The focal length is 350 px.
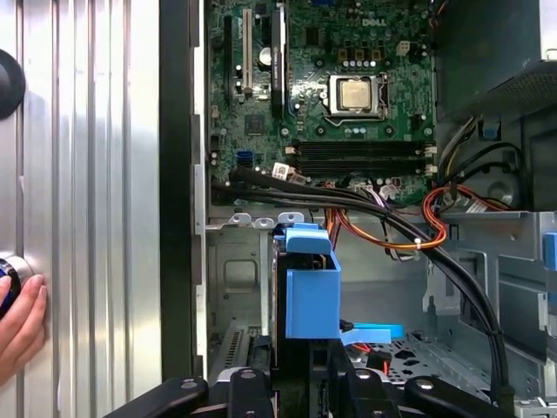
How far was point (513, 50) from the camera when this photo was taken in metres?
0.263

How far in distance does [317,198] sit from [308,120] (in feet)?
0.366

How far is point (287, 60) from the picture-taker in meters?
0.304

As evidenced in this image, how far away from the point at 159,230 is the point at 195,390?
127 mm

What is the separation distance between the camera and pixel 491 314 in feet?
0.837

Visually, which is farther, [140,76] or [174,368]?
[140,76]

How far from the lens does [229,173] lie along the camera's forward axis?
35.4cm

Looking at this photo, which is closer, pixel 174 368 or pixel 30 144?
pixel 174 368

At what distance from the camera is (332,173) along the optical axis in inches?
14.28

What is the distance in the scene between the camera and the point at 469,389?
0.256 metres

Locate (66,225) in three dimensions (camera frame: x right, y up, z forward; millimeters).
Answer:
(-235, -14, 378)

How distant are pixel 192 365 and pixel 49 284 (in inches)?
10.26

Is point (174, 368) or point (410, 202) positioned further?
point (410, 202)

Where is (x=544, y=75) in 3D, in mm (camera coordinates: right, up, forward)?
(202, 105, 260)

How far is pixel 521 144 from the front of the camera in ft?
1.271

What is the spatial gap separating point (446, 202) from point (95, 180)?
37.6cm

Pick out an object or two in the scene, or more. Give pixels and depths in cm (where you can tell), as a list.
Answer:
- motherboard (348, 87): 36.9 cm
- cables (374, 212)

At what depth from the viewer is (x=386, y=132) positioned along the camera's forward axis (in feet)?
1.226
